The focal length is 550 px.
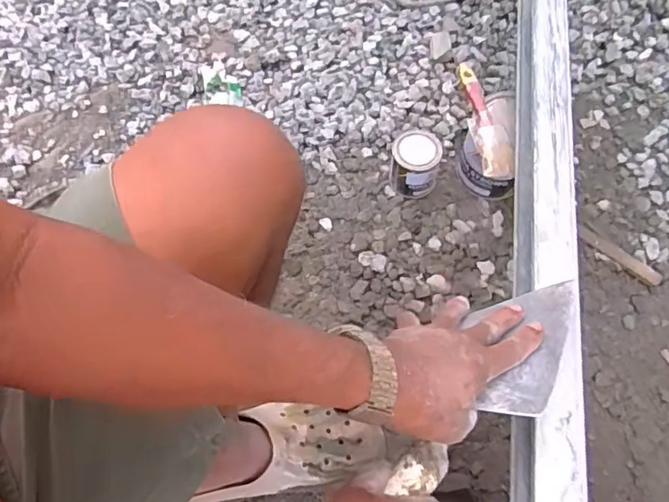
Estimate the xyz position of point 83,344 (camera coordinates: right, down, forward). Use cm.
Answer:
(-12.2, 4.6, 26.6)

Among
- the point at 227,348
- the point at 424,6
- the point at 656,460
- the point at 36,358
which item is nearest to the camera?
the point at 36,358

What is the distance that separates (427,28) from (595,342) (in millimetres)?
638

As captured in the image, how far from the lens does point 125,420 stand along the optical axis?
37.8cm

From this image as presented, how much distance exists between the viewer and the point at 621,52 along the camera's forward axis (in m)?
0.982

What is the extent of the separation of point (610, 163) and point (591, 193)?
2.82 inches

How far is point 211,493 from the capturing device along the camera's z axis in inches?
24.87

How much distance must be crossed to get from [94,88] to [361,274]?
0.599 metres

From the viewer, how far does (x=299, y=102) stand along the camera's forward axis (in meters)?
0.983

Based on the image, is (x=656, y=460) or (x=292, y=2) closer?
(x=656, y=460)

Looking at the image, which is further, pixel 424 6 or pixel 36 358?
pixel 424 6

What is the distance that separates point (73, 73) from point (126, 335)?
891 millimetres

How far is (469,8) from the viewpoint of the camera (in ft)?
3.429

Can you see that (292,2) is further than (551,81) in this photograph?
Yes

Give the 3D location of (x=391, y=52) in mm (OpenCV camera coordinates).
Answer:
(106, -369, 1018)

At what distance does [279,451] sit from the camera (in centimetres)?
62.6

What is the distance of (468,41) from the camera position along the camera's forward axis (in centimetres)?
101.4

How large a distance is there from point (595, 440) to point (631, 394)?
0.085m

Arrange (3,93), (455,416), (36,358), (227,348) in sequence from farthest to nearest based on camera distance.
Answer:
(3,93) > (455,416) > (227,348) > (36,358)

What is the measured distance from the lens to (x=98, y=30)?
1.050 meters

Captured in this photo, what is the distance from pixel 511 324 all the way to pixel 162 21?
37.13 inches

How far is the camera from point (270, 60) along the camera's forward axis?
104.7 cm

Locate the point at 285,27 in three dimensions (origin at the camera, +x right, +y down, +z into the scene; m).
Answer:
(-0.096, -0.441, 1.080)
